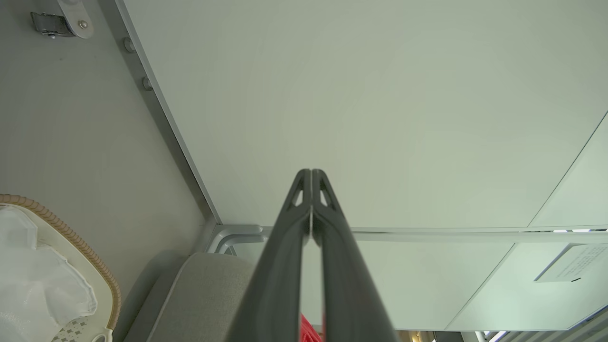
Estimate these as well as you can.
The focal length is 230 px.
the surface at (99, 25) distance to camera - 495 millimeters.
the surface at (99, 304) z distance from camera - 371 millimeters.
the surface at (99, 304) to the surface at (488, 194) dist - 962 millimeters.
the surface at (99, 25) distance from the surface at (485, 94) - 890 millimeters.
